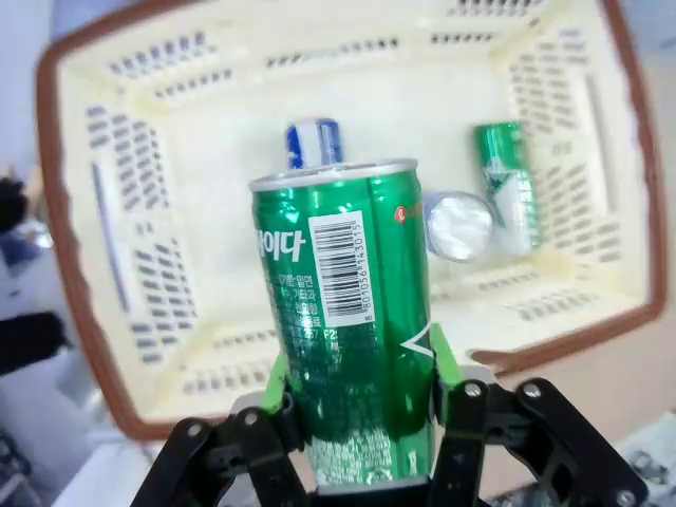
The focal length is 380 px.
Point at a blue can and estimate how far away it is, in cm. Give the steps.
Location: (314, 143)
Opposite edges: (286, 146), (342, 140)
Size in the image = sqrt((342 - 286)^2 + (146 - 140)^2) = 56 px
Physical size ≈ 5.0 cm
Distance = focal length * physical size / size in the image = 380 * 5.0 / 56 = 33.9 cm
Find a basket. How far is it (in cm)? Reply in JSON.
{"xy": [138, 306], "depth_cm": 25.4}
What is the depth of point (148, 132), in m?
0.32
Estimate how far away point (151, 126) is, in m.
0.33
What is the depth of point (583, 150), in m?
0.26
